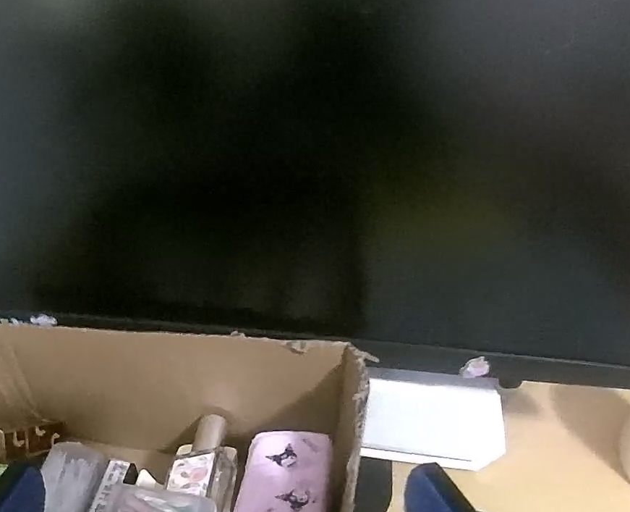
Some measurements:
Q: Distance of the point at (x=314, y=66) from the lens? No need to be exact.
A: 17 cm
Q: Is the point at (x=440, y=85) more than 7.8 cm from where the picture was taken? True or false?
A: true
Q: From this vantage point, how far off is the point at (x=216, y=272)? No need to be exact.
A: 22 cm
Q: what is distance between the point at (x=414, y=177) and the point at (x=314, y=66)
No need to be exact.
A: 6 cm
